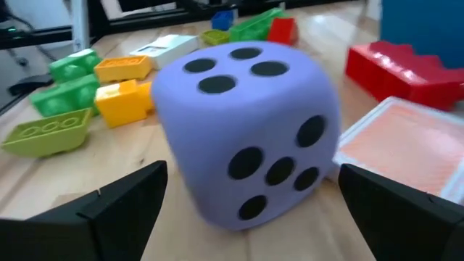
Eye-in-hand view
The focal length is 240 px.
Operator: how much further forward from fingertips to the yellow brick located at 123,111
(in inches) A rough figure will do. Write numbers in words.
Robot: Five inches
Operator: From where this photo was taken, how far away is the die located at 243,95? (in inches) A rough figure will do. Write numbers in words.
Robot: Three inches
Operator: lateral offset of the yellow brick located at 123,111 from the end effector's fingertips. (in inches) A rough figure will do. Write numbers in words.
Robot: Left by five inches
Operator: Which direction along the image's vertical axis must the gripper shift to point at the die located at 243,95?
Robot: Up
